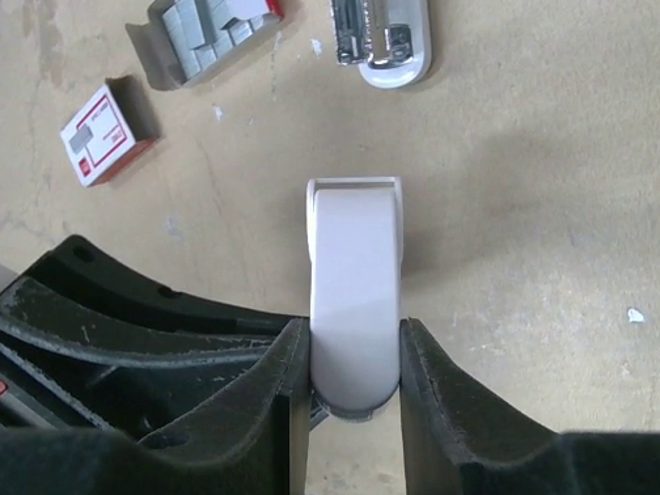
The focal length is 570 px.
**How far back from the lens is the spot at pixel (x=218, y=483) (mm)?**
I'd say 48 millimeters.

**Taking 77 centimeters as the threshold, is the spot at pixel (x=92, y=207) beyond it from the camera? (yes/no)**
no

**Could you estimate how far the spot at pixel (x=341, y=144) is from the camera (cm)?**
Close to 25.1 centimeters.

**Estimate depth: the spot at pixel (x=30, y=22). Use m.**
Somewhere near 0.370 meters.

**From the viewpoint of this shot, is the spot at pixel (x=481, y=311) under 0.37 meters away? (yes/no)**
yes

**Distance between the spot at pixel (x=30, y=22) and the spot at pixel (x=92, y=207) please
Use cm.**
Close to 11.9 centimeters.

